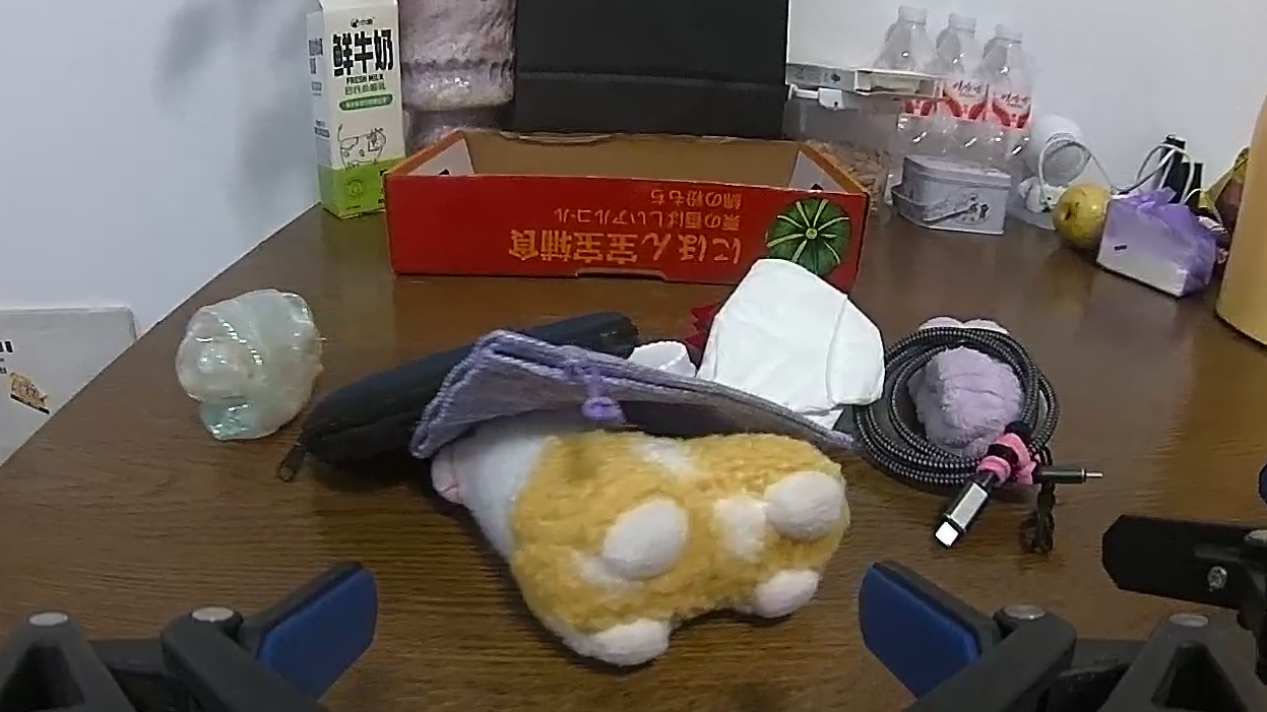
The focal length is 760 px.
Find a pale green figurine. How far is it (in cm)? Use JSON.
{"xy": [248, 366], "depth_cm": 29.9}
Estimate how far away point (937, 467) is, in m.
0.286
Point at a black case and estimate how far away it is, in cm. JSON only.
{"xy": [380, 406], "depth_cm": 26.7}
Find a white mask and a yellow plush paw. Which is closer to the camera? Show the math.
White mask: at (802, 340), depth ≈ 33.3 cm
Yellow plush paw: at (675, 528), depth ≈ 19.3 cm
Comparison: 19.3 < 33.3
Closer: yellow plush paw
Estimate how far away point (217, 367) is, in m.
0.294
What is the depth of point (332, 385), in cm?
36.8
